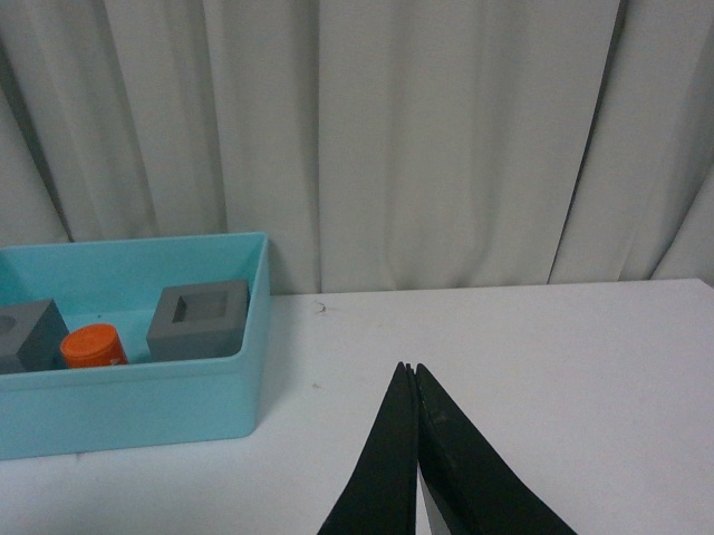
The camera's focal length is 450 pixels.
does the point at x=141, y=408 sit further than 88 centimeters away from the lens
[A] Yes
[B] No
B
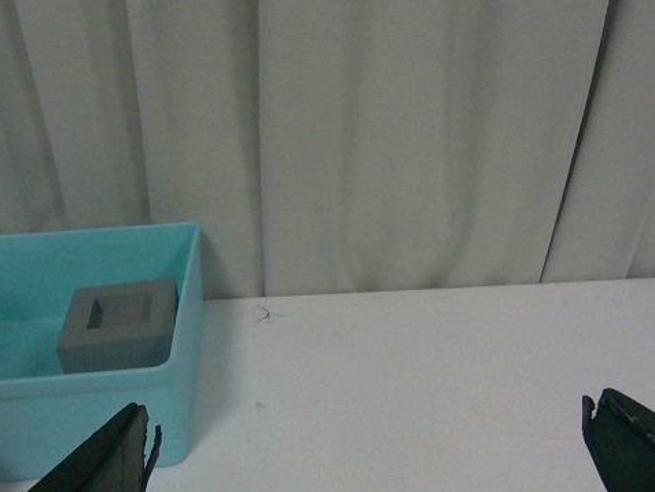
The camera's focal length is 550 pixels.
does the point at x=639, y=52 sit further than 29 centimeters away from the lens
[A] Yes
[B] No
A
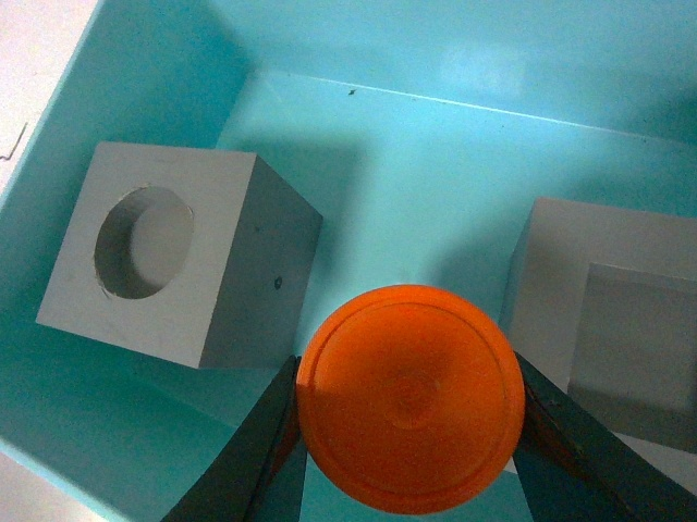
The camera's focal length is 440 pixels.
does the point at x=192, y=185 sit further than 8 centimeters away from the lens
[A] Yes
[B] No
A
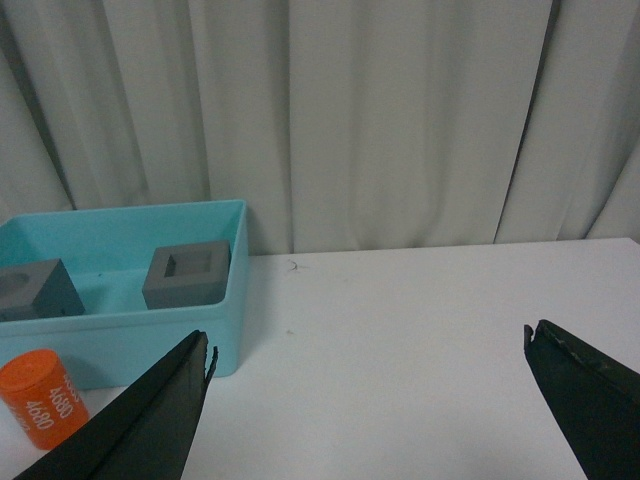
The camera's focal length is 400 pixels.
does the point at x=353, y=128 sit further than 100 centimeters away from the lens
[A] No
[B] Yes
A
